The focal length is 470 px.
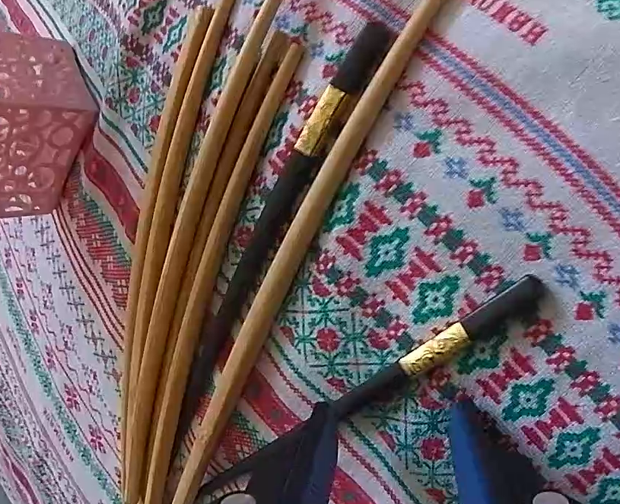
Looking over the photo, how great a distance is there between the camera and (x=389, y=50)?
120 mm

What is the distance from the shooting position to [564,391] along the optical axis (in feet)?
0.33

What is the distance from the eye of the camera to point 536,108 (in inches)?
3.99

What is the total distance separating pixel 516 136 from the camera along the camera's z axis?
0.344 ft

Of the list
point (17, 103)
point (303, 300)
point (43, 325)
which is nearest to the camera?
point (303, 300)

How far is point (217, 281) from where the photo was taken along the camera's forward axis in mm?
162

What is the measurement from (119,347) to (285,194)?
126 millimetres

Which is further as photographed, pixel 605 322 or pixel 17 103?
pixel 17 103

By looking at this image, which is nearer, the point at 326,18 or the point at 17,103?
the point at 326,18

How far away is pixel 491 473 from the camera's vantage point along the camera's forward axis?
81 mm

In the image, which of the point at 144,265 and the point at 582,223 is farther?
the point at 144,265

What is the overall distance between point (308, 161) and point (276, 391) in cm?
7.5

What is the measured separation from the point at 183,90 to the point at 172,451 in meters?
0.14

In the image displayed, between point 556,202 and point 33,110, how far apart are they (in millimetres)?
202

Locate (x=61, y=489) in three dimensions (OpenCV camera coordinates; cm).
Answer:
(-20.4, 17.3, 29.4)

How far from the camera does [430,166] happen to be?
0.12 m

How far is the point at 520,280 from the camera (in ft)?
0.34

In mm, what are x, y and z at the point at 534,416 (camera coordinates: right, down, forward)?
(57, 42, 106)

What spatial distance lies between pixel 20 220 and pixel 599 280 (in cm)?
32.1

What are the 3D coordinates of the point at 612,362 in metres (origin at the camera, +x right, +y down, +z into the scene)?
(0.072, 0.026, 0.094)

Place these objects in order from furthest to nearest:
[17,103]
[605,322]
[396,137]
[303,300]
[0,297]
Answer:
[0,297], [17,103], [303,300], [396,137], [605,322]

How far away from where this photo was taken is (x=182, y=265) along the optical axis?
0.16 metres

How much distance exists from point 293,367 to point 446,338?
0.06 metres
